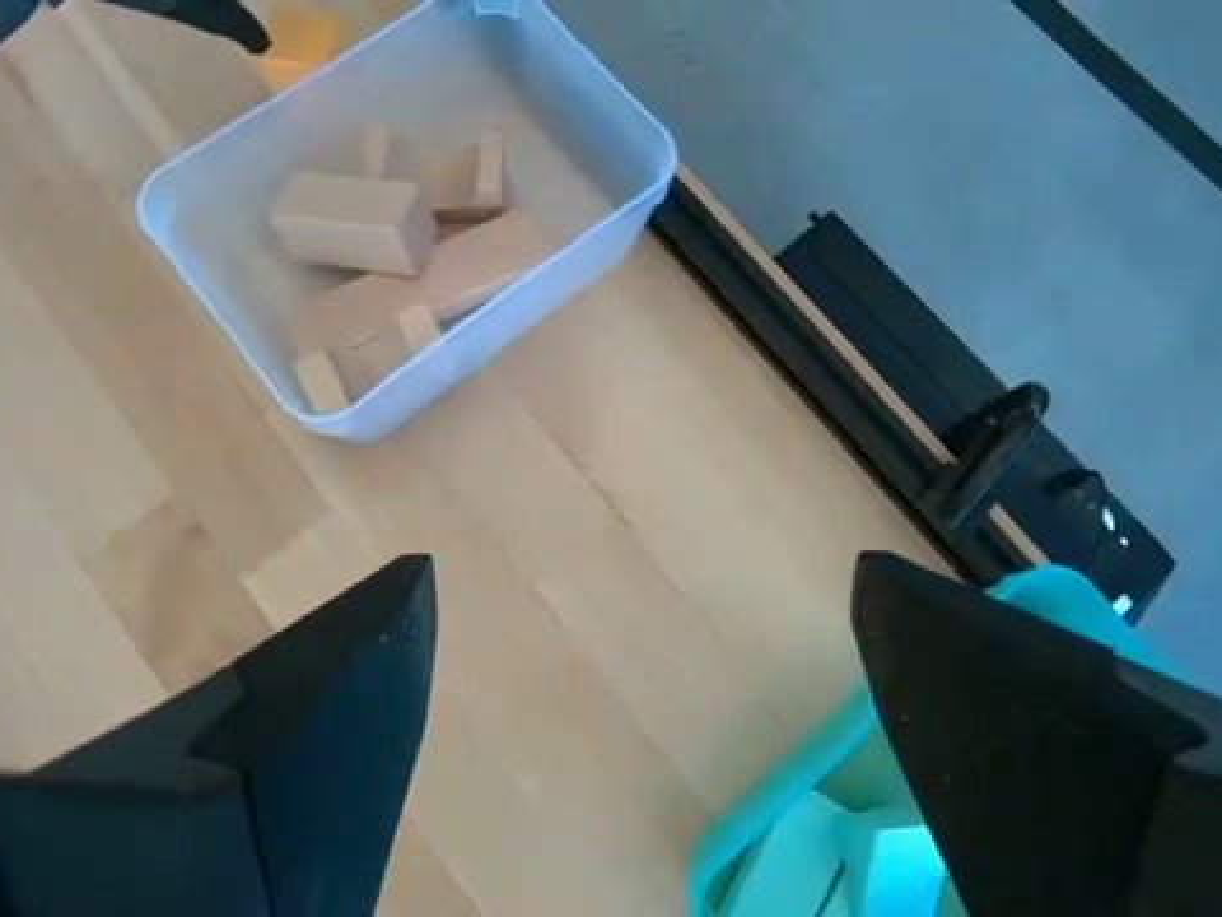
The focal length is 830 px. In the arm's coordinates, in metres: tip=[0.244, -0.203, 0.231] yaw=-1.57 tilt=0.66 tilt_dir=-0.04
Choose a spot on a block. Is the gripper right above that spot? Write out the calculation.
Block: pixel (355, 225)
Where the gripper would land: (582, 680)
Error right in the picture ≈ -0.097 m
Error up in the picture ≈ 0.182 m
Picture right, in the arm's axes = (cos(yaw), sin(yaw)) = (cos(-1.57), sin(-1.57)) = (0.001, -1.000)
Picture up, in the arm's axes = (-sin(yaw), cos(yaw)) = (1.000, 0.001)
Move = error right · picture right + error up · picture up = -0.097 · (0.001, -1.000) + 0.182 · (1.000, 0.001) = (0.182, 0.097) m
Goal = tip + move = (0.244, -0.203) + (0.182, 0.097) = (0.426, -0.106) m
Length of the move = √(0.182² + 0.097²) = 0.206 m
Lined up (within 0.02 m)? 0.206 ≥ 0.02, so no
